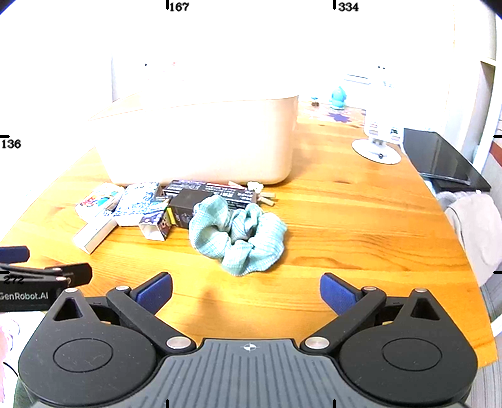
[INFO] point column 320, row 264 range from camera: 19.9 cm
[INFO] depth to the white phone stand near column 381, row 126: 30.5 cm
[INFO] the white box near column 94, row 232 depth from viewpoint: 22.1 cm
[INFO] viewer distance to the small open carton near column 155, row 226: 22.2 cm
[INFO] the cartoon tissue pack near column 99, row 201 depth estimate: 25.5 cm
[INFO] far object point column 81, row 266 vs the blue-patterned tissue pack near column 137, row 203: the blue-patterned tissue pack near column 137, row 203
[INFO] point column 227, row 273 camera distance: 19.7 cm
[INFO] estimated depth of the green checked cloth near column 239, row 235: 19.7 cm
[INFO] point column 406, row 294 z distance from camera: 16.5 cm
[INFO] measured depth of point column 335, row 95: 54.3 cm
